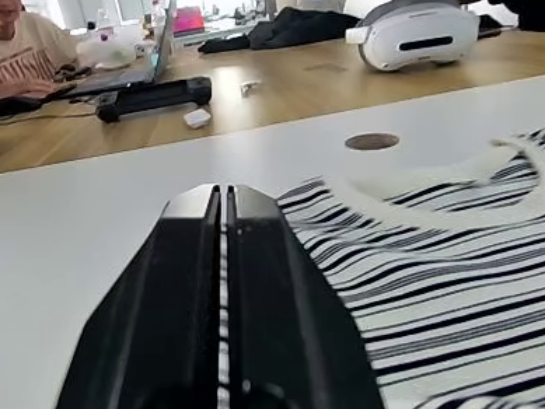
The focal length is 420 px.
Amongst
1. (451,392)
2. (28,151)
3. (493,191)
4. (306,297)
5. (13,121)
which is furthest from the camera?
(13,121)

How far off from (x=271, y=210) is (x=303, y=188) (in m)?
0.247

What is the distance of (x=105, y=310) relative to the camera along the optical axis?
0.061m

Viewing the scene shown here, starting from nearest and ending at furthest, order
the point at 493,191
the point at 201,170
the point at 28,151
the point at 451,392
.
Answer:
the point at 451,392 → the point at 493,191 → the point at 201,170 → the point at 28,151

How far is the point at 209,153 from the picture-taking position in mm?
456

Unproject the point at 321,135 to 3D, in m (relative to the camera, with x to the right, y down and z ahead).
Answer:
(0.053, -0.076, 0.461)

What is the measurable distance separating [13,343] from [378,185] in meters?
0.252

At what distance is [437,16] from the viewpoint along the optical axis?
0.665 meters

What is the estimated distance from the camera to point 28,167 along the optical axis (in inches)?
19.61

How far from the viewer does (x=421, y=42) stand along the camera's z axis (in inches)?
26.21

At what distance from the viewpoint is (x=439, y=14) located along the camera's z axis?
0.666 meters

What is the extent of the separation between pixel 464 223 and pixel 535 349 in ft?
0.314

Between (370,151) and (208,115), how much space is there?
11.18 inches

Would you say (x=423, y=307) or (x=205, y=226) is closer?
(x=205, y=226)

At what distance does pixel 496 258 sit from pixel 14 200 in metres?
0.404

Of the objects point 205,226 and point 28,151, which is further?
point 28,151

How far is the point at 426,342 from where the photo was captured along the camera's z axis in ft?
0.614

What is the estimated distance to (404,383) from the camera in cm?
17.0

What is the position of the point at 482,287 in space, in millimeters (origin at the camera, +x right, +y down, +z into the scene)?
(98, 39, 212)

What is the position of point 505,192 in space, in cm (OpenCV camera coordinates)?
(15.1, -0.8, 29.1)

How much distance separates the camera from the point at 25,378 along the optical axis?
0.629 ft

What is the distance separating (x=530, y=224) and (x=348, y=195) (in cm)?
10.8

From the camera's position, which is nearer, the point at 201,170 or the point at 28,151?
the point at 201,170
